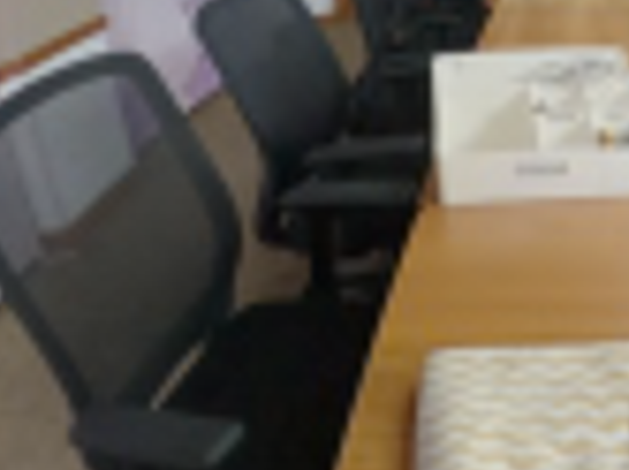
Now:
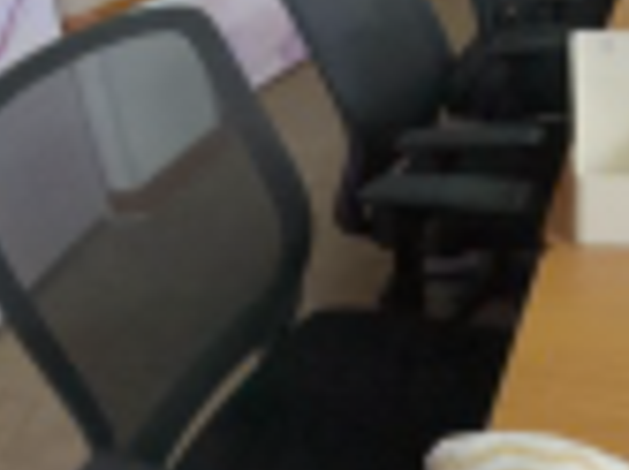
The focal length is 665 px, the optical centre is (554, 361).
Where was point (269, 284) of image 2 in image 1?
[207, 282]
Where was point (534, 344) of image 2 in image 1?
[414, 266]
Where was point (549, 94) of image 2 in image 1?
[423, 108]
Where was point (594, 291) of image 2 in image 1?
[458, 236]
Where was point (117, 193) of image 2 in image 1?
[88, 206]
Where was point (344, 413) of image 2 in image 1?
[278, 379]
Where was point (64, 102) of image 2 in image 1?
[43, 133]
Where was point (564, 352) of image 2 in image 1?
[434, 268]
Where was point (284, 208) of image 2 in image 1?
[216, 217]
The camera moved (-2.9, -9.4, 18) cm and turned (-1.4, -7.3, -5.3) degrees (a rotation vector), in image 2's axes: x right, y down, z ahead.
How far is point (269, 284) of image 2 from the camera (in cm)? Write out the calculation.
In image 1: (207, 282)
Lens distortion: too large to triangulate
Depth by eye: about 85.4 cm
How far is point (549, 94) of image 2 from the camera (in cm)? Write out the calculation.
In image 1: (423, 108)
Lens distortion: too large to triangulate
Depth by eye: about 156.6 cm
